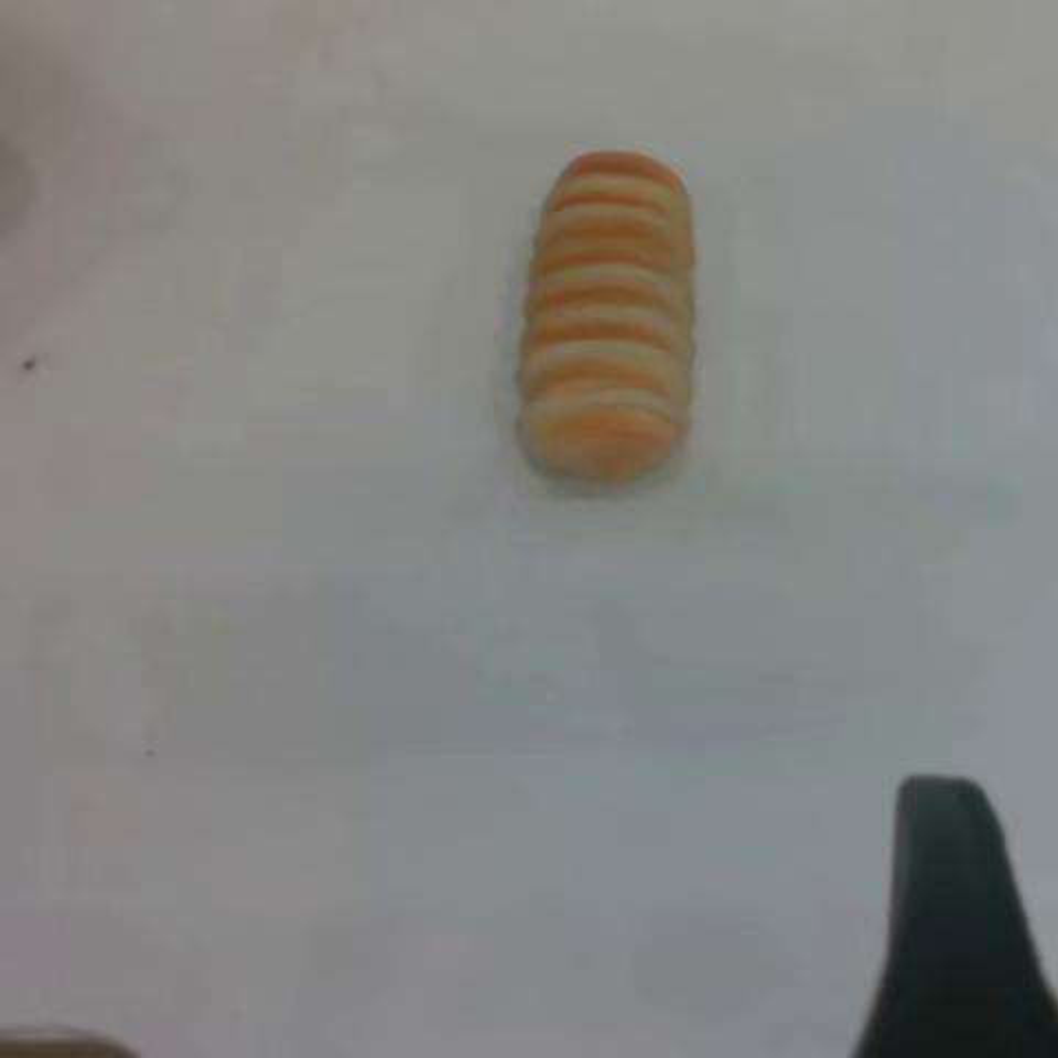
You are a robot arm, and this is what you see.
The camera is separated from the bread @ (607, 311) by 48 cm.
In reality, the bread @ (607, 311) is 6 cm wide.
